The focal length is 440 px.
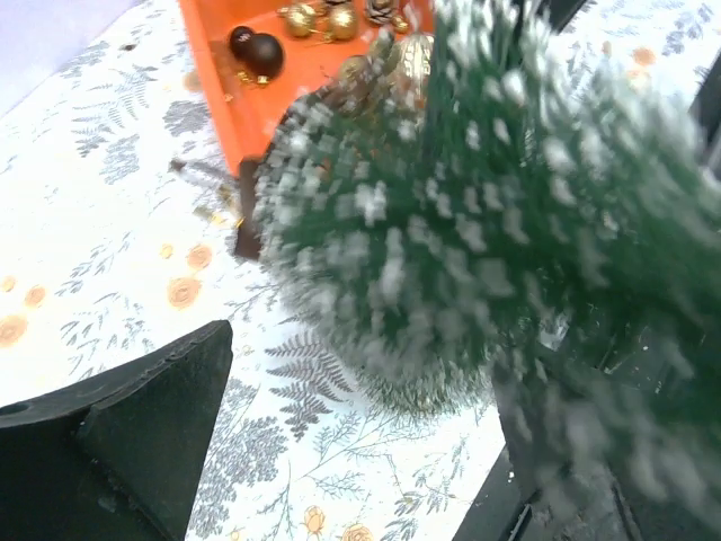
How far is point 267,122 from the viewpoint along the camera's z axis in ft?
1.684

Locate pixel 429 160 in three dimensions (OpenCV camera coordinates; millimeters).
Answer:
(15, -25, 96)

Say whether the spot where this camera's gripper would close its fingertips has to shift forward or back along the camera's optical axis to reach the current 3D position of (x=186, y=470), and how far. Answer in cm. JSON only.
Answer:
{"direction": "back", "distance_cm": 3.8}

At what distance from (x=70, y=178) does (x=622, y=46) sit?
0.682 metres

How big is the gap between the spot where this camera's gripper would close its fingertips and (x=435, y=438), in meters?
0.269

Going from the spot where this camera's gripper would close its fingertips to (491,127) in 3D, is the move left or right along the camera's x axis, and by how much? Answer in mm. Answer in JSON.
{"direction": "right", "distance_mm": 27}

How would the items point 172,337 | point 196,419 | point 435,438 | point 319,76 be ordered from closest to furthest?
point 196,419 → point 435,438 → point 172,337 → point 319,76

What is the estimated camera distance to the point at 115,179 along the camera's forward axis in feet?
1.667

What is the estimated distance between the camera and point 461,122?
87mm

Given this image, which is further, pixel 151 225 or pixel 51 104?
pixel 51 104

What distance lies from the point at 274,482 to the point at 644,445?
1.199 ft

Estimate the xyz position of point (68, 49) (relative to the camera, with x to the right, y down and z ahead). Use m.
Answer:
(-0.393, -0.302, 0.581)

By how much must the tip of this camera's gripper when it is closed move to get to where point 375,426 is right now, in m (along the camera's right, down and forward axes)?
(0.014, 0.115, 0.238)

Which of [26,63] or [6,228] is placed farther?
[26,63]

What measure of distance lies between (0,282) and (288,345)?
32.9cm

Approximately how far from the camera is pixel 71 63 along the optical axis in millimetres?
586

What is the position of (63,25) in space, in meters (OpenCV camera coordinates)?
(-0.387, -0.323, 0.563)

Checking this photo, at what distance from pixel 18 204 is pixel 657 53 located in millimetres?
776

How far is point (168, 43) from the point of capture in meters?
0.587

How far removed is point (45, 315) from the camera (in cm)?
44.9

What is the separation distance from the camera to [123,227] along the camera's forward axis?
483mm

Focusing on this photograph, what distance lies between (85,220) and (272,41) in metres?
0.297

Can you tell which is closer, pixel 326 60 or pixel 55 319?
pixel 55 319

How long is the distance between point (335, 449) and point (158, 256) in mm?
272

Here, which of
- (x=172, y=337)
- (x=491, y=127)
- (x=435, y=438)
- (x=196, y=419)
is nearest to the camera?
(x=491, y=127)

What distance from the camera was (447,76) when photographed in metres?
0.084

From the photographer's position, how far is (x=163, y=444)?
0.099 metres
